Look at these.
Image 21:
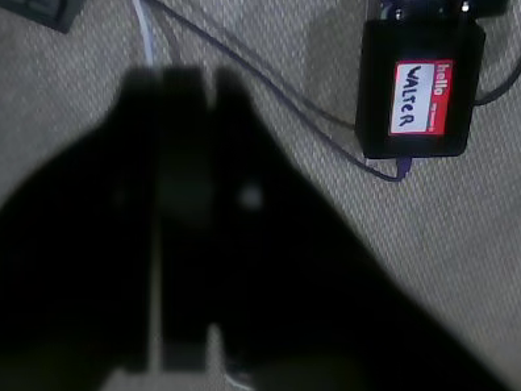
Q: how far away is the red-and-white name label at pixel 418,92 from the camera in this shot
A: It's roughly 70.2 centimetres from the lens.
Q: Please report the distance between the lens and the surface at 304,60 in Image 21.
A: Approximately 73.0 centimetres.
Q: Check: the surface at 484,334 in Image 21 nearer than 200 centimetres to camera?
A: Yes.
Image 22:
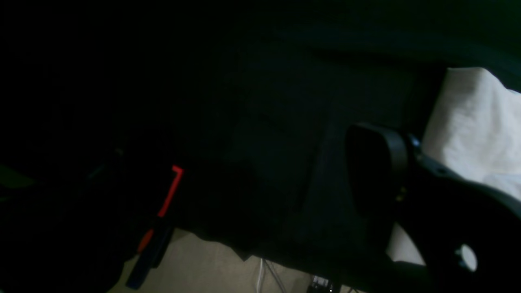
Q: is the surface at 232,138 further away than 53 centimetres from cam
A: No.
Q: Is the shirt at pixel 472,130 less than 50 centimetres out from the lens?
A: Yes.
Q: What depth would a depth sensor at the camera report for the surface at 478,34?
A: Depth: 23.8 centimetres.
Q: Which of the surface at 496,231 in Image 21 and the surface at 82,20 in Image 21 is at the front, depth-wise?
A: The surface at 82,20 in Image 21 is nearer.
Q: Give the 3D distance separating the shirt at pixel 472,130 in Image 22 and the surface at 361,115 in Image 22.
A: Somewhere around 11.4 centimetres.
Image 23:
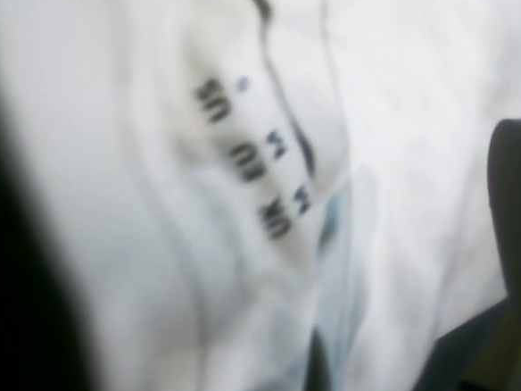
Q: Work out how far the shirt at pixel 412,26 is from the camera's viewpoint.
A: That's 13.1 centimetres.
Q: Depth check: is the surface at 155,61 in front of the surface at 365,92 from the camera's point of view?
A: Yes.
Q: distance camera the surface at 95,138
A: Roughly 8.2 centimetres.
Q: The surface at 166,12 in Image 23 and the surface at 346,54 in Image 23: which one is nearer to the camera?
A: The surface at 166,12 in Image 23 is in front.
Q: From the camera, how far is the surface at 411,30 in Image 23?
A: Close to 13.1 centimetres.
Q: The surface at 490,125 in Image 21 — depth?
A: Looks like 80.8 centimetres.
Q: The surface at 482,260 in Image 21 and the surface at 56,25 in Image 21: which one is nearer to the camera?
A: The surface at 56,25 in Image 21 is closer to the camera.
